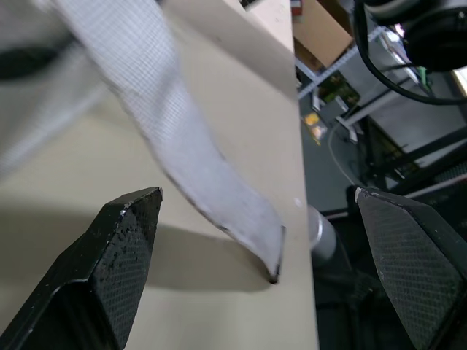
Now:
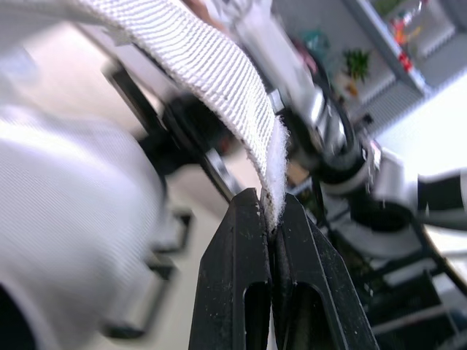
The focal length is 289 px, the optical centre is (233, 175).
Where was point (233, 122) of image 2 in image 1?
moved
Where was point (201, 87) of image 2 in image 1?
moved
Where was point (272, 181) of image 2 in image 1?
moved
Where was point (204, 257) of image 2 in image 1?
on the gripper
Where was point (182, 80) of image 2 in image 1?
moved
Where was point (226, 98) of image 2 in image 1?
moved
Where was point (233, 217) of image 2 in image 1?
on the gripper
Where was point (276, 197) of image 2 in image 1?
moved
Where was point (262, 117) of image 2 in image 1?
moved
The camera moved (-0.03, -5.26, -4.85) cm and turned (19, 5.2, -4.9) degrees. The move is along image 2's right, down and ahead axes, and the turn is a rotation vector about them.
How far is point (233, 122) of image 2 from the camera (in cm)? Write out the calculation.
In image 1: it moved, so can't triangulate
Depth by eye ≈ 7.0 cm
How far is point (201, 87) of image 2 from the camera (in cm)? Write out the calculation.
In image 1: it moved, so can't triangulate
Depth by eye ≈ 6.9 cm
